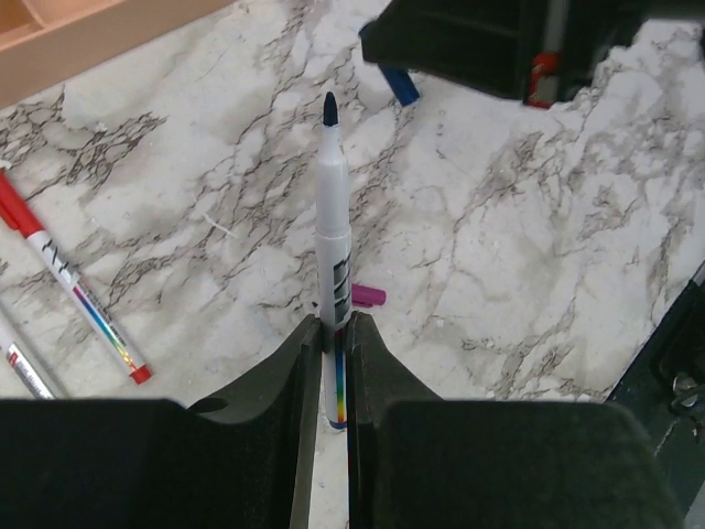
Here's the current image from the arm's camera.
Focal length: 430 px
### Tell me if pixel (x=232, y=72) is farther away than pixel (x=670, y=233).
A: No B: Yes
A

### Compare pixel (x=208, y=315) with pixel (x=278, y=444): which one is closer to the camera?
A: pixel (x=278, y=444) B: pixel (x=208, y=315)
A

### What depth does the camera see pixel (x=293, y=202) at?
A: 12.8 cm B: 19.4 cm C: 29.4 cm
C

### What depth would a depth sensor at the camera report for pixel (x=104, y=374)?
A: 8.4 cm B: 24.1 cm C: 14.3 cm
B

